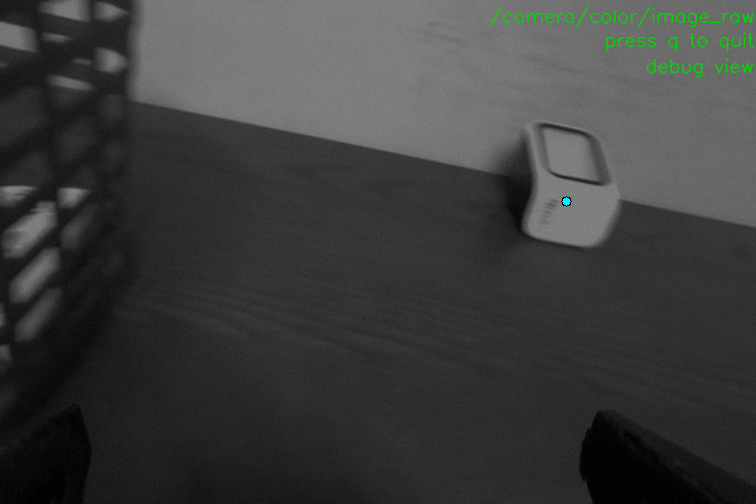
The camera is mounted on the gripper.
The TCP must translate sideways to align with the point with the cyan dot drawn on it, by 0.21 metres to the right.
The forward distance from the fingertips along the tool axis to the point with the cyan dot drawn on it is 0.37 metres.
